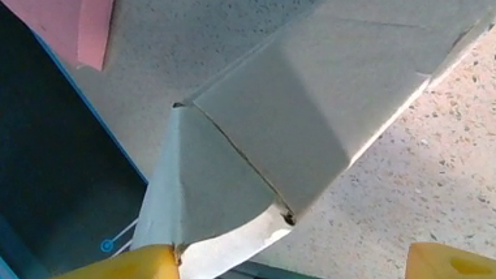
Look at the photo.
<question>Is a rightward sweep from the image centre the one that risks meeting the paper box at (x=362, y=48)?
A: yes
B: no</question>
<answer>A</answer>
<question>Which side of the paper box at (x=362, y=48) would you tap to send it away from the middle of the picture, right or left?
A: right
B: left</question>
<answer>B</answer>
